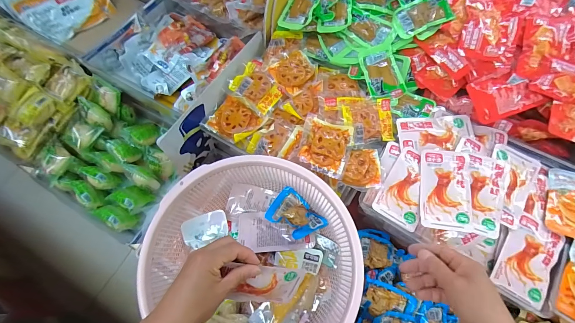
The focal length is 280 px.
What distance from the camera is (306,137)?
19.24 inches

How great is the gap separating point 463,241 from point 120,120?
741mm

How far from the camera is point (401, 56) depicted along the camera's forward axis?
52.8 cm

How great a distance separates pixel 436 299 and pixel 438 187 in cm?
16.8

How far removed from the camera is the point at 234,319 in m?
0.43

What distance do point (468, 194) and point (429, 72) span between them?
0.23m

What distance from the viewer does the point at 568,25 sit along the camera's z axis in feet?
1.51

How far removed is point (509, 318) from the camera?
288mm

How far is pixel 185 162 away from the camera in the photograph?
0.54 metres

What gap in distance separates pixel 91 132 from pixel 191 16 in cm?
35.0

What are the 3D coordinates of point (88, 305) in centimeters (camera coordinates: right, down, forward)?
(-84.4, 61.4, 119.8)

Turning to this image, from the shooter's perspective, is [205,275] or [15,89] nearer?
[205,275]

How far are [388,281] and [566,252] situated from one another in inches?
10.25

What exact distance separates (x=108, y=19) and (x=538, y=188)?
100.7cm

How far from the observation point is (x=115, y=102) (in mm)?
631

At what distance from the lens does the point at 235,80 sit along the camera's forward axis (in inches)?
20.40

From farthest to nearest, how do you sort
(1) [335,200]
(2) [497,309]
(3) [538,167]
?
(3) [538,167], (1) [335,200], (2) [497,309]

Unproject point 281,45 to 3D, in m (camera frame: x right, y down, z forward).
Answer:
(-0.011, -0.228, 0.552)

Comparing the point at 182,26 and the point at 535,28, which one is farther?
the point at 182,26

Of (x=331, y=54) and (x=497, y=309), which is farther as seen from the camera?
(x=331, y=54)

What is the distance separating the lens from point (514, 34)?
47.1cm

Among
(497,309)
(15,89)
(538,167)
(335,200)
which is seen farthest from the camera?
(15,89)

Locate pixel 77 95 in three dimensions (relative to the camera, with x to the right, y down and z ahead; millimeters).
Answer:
(-451, -142, 604)
